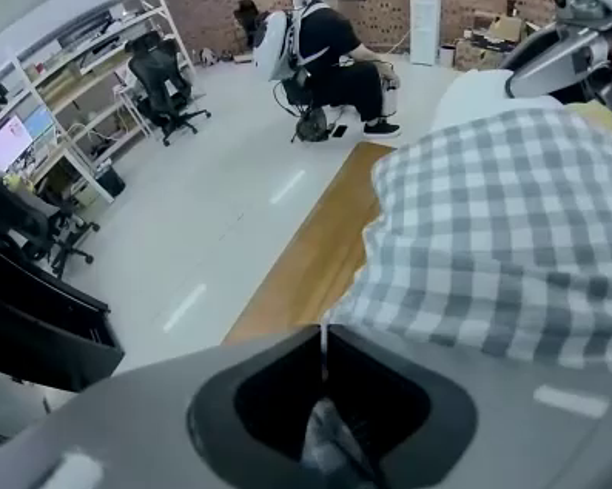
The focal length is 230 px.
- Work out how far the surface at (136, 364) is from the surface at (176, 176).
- around 1.45 metres
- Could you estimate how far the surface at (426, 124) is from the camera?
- around 1.55 metres
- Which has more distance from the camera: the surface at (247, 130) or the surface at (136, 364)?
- the surface at (247, 130)
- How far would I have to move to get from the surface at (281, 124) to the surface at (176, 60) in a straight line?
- around 1.29 metres
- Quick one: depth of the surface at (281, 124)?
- around 1.90 metres
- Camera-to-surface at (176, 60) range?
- around 1.71 metres
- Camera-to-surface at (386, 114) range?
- around 1.58 metres
